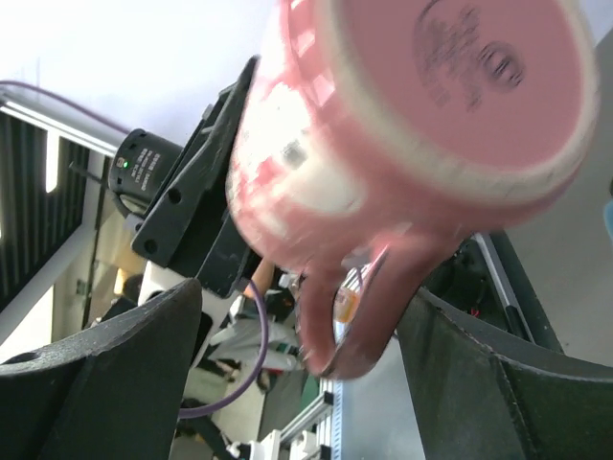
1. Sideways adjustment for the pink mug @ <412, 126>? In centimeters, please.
right: 2.2 centimeters
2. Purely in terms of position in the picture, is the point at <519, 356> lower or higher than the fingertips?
lower
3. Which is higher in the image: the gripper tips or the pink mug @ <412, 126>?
the pink mug @ <412, 126>
